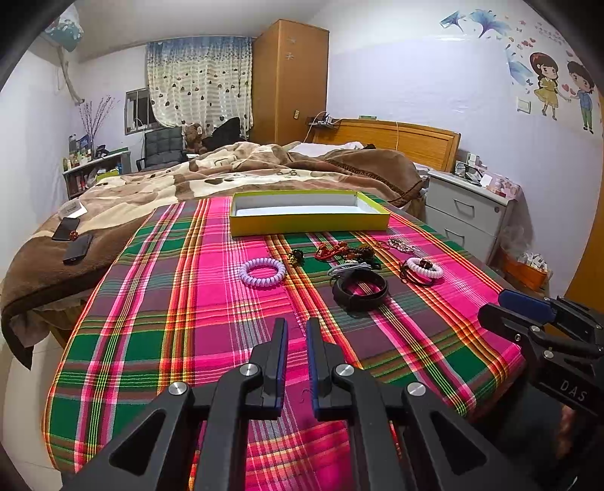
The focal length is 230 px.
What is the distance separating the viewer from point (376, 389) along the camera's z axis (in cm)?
6.7

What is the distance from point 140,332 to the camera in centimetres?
17.6

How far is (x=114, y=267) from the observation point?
259 millimetres

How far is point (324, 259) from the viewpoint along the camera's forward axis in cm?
30.5

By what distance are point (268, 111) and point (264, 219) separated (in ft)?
7.173

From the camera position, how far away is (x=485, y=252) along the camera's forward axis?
75.1 centimetres

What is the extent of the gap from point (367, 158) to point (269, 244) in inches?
37.69

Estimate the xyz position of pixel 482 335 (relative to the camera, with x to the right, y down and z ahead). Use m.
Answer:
(0.198, 0.078, 0.185)

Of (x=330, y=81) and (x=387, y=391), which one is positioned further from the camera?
(x=330, y=81)

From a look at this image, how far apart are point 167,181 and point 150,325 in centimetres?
96.3

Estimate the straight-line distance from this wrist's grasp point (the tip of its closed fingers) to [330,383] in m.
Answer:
0.057

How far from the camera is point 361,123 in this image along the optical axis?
1.597m

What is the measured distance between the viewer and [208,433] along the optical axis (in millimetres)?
47

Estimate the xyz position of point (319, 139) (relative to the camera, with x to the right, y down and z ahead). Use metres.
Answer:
(0.196, -1.239, 2.074)

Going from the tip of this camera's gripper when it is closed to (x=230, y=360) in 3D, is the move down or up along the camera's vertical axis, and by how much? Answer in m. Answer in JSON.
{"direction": "down", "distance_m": 0.041}

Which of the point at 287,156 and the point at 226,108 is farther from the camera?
the point at 226,108

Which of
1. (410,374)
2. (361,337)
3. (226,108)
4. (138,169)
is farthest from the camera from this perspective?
(226,108)

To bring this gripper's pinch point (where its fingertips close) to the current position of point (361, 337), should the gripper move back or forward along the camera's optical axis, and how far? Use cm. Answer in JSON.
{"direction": "forward", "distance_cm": 6.4}

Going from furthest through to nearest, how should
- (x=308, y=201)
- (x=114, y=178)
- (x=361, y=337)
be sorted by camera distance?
1. (x=114, y=178)
2. (x=308, y=201)
3. (x=361, y=337)

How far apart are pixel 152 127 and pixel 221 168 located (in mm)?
1768

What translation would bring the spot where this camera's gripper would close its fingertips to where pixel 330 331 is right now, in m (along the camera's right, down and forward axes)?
(0.028, 0.025, 0.071)

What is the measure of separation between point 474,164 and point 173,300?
1499 millimetres

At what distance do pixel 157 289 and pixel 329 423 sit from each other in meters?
0.227

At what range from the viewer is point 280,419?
0.422 ft

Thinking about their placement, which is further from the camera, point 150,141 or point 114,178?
point 150,141

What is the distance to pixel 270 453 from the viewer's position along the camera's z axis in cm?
10.7

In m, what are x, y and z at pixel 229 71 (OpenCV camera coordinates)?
(-0.824, -2.271, 1.944)
